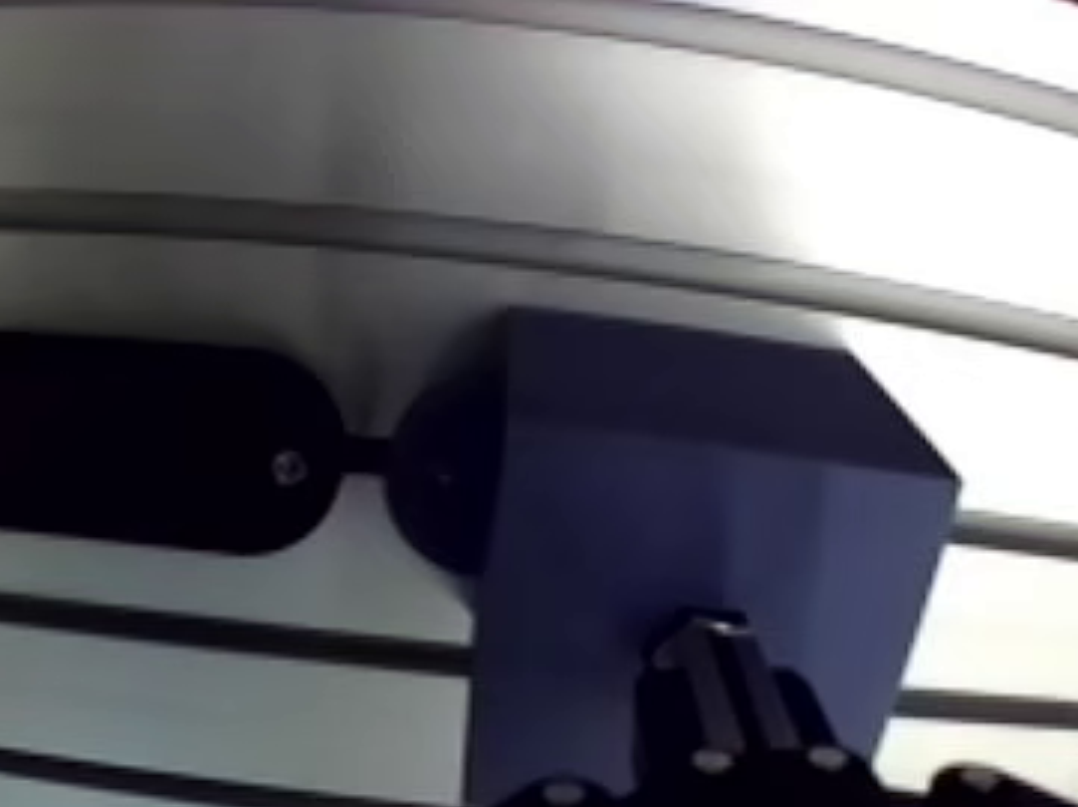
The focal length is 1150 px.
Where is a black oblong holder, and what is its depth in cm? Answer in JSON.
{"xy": [120, 440], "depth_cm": 23.3}
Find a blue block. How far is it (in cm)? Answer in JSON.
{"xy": [688, 536], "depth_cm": 18.0}
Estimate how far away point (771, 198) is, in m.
0.221
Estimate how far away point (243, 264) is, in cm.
22.9
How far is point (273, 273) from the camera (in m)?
0.230
